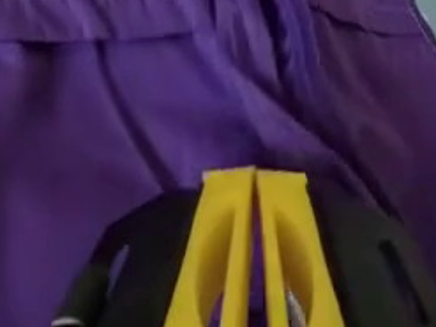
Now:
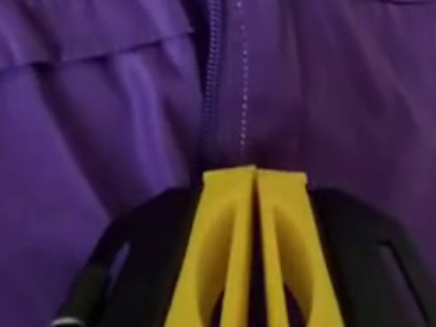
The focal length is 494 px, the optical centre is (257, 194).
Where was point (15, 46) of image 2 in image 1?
[86, 27]
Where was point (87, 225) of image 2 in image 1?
[123, 154]
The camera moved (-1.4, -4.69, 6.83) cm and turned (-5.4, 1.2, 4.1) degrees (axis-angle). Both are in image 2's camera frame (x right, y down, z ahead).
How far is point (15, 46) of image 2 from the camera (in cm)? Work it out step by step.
Same point in image 1: (86, 27)
Lens distortion: too large to triangulate
Depth by eye ≈ 15.3 cm
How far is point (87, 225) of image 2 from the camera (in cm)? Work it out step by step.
Same point in image 1: (123, 154)
Lens distortion: too large to triangulate
Depth by eye ≈ 16.3 cm
